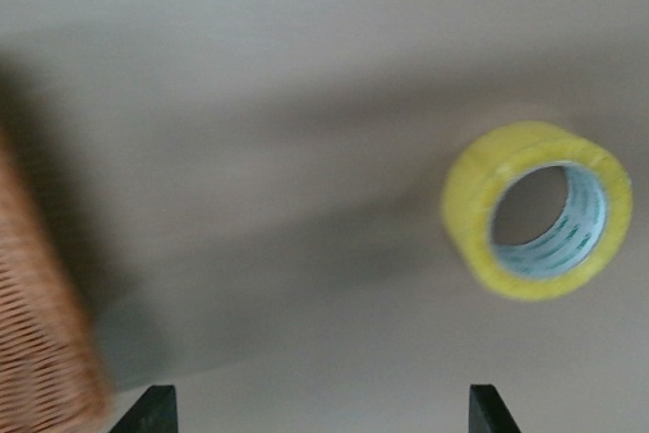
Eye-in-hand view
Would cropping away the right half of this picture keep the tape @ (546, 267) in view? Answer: no
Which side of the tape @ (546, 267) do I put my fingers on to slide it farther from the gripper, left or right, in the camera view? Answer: left
